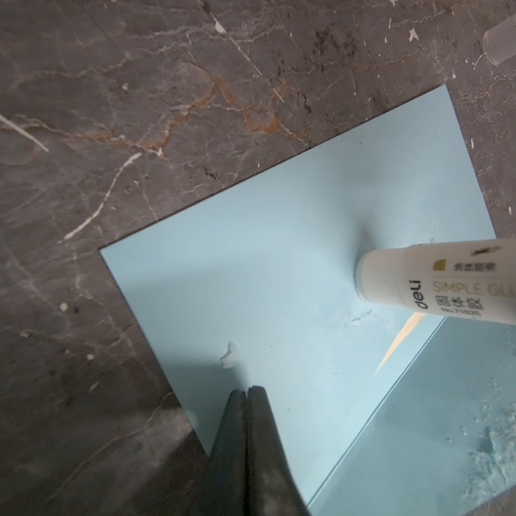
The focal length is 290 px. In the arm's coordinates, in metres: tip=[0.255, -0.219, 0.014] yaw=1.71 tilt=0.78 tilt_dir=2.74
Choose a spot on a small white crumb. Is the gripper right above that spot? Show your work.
Small white crumb: at (228, 357)
Going straight down, the gripper lands at: (239, 406)
Offset right in the picture ≈ -0.005 m
Offset up in the picture ≈ 0.015 m
Picture right, in the arm's axes = (cos(yaw), sin(yaw)) = (cos(1.71), sin(1.71)) = (-0.139, 0.990)
Picture up, in the arm's axes = (-sin(yaw), cos(yaw)) = (-0.990, -0.139)
Move = offset right × picture right + offset up × picture up = -0.005 × (-0.139, 0.990) + 0.015 × (-0.990, -0.139) = (-0.014, -0.007) m
New position = tip + move = (0.255, -0.219) + (-0.014, -0.007) = (0.241, -0.226) m
Length of the move = √((-0.014)² + (-0.007)²) = 0.016 m
Lined up (within 0.02 m)? 0.016 < 0.02, so yes
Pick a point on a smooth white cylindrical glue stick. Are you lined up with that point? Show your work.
Smooth white cylindrical glue stick: at (461, 286)
Going straight down, the gripper lands at: (239, 406)
Offset right in the picture ≈ 0.057 m
Offset up in the picture ≈ 0.036 m
Picture right, in the arm's axes = (cos(yaw), sin(yaw)) = (cos(1.71), sin(1.71)) = (-0.139, 0.990)
Picture up, in the arm's axes = (-sin(yaw), cos(yaw)) = (-0.990, -0.139)
Move = offset right × picture right + offset up × picture up = 0.057 × (-0.139, 0.990) + 0.036 × (-0.990, -0.139) = (-0.044, 0.051) m
New position = tip + move = (0.255, -0.219) + (-0.044, 0.051) = (0.211, -0.168) m
Length of the move = √((-0.044)² + 0.051²) = 0.067 m
Lined up (within 0.02 m)? 0.067 ≥ 0.02, so no
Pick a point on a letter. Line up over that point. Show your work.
Letter: at (399, 342)
Going straight down, the gripper lands at: (239, 406)
Offset right in the picture ≈ 0.085 m
Offset up in the picture ≈ 0.014 m
Picture right, in the arm's axes = (cos(yaw), sin(yaw)) = (cos(1.71), sin(1.71)) = (-0.139, 0.990)
Picture up, in the arm's axes = (-sin(yaw), cos(yaw)) = (-0.990, -0.139)
Move = offset right × picture right + offset up × picture up = 0.085 × (-0.139, 0.990) + 0.014 × (-0.990, -0.139) = (-0.026, 0.082) m
New position = tip + move = (0.255, -0.219) + (-0.026, 0.082) = (0.229, -0.137) m
Length of the move = √((-0.026)² + 0.082²) = 0.086 m
Lined up before the move (within 0.02 m)? 0.086 ≥ 0.02, so no
